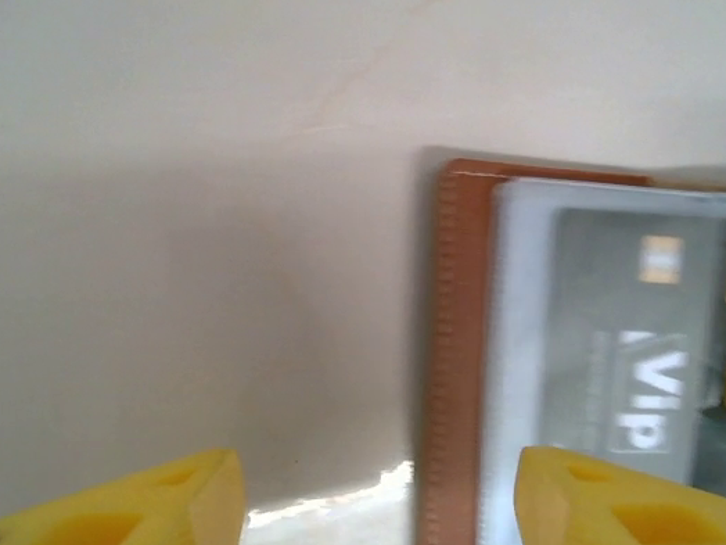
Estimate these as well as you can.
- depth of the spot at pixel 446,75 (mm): 131
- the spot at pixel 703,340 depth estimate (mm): 137
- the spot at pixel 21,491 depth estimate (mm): 113
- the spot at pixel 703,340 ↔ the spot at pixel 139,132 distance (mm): 144
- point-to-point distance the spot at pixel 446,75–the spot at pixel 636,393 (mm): 92
